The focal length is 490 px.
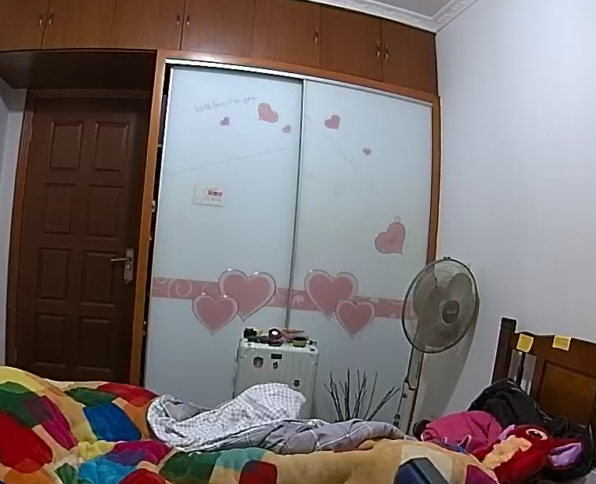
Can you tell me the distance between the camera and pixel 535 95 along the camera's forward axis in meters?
1.84

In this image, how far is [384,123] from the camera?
2.64m

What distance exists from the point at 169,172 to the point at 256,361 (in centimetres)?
103.5

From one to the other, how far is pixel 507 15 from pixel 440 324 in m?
1.51

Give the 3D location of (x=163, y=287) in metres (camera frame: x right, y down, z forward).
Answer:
(-0.669, 0.220, 2.335)

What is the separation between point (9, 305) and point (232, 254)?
153.9 cm

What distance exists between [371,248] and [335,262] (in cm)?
21.9

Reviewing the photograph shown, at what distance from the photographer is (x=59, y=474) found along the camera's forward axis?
80.7cm

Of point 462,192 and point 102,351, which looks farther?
point 102,351

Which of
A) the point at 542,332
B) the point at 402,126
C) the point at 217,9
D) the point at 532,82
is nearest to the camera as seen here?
the point at 542,332

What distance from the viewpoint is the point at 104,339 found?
279.5cm

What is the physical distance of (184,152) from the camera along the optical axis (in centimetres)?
239.1

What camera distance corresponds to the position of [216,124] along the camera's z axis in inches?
95.82

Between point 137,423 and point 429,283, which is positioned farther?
point 429,283

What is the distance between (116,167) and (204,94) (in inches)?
33.03

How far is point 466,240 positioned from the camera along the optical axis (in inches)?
93.20

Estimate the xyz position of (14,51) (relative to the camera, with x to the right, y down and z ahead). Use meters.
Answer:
(-1.444, -1.112, 2.160)

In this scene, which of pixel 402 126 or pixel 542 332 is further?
pixel 402 126

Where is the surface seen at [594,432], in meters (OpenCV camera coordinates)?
(1.000, 0.539, 1.265)

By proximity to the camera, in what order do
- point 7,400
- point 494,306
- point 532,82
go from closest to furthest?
point 7,400 → point 532,82 → point 494,306

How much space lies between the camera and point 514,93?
6.535 feet

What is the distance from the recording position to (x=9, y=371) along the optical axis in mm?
1076

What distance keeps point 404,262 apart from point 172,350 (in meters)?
1.32
